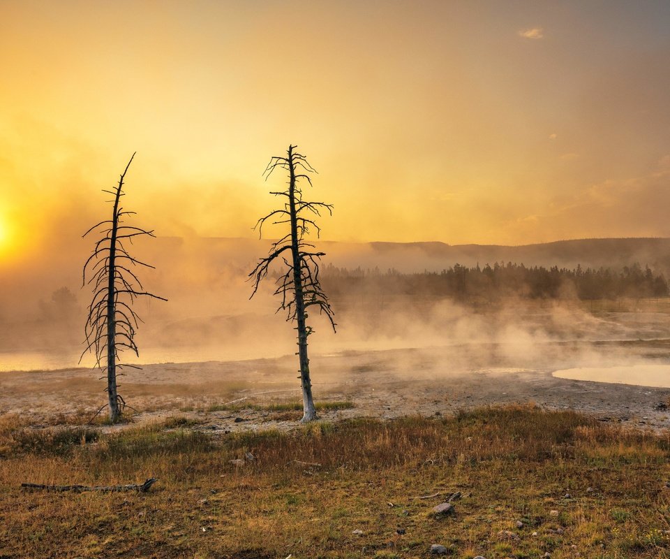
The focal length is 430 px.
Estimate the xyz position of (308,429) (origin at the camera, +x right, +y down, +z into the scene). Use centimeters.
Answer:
(-124, 692, 1992)

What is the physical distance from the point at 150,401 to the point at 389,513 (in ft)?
95.6

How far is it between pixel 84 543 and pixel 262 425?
13.9 meters

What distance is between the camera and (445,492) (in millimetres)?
11188

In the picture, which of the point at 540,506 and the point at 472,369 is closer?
the point at 540,506

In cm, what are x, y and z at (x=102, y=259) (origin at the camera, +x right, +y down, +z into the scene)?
(-1336, -114, 2475)

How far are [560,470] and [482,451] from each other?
8.49 ft

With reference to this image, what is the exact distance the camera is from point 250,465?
560 inches

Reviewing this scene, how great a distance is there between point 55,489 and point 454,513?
10.6 meters

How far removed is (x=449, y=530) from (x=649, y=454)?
916 centimetres

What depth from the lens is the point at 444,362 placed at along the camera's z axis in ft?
167

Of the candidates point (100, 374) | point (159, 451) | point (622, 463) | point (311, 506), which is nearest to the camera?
point (311, 506)

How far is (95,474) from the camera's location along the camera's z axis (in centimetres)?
1363

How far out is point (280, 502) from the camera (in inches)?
426

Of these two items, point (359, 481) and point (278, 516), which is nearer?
point (278, 516)

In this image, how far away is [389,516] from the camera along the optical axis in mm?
9680

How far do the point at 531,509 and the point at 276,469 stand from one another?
751 centimetres

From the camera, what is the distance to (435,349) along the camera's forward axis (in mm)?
63875

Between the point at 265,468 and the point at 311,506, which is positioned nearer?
the point at 311,506

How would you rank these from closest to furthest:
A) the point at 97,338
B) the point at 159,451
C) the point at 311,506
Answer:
the point at 311,506
the point at 159,451
the point at 97,338

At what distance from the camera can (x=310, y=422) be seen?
21.7m

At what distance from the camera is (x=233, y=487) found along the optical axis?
12.2 metres

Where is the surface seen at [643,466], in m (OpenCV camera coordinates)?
(9.07, 5.49, 12.69)
